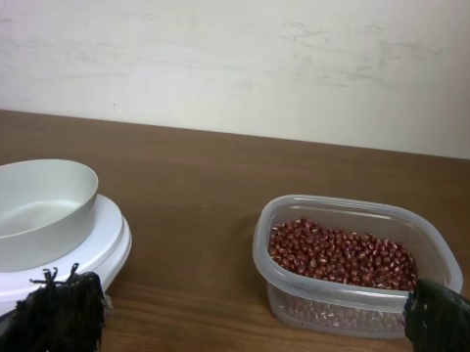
For the fingertips to be even with the bowl at (22, 211), the arm must advance 19 cm.
Horizontally, the bowl at (22, 211) is offset from the gripper to the left.
